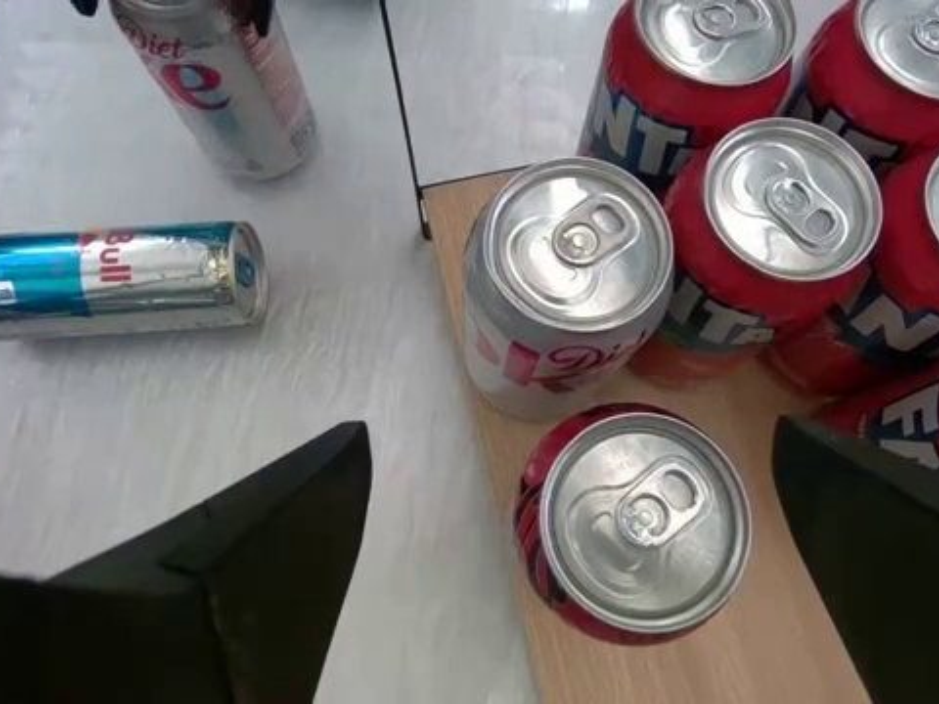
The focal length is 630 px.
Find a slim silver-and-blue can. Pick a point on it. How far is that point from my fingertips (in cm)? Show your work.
Where the fingertips would meet: at (566, 459), depth ~ 10.9 cm
Slim silver-and-blue can: at (159, 276), depth ~ 29.5 cm
Forward = object depth - fingertip depth = 29.5 - 10.9 = 18.6 cm
Right of the fingertips ~ -17.3 cm
Down from the fingertips ~ -5.4 cm
Distance = sqrt(forward**2 + right**2 + down**2) = sqrt(18.6**2 + (-17.3)**2 + (-5.4)**2) = 26.0 cm
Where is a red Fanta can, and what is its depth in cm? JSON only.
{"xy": [910, 67], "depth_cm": 20.3}
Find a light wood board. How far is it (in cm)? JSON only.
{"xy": [763, 656], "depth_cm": 26.6}
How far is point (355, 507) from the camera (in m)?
0.096
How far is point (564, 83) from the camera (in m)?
0.396
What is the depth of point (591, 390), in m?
0.231
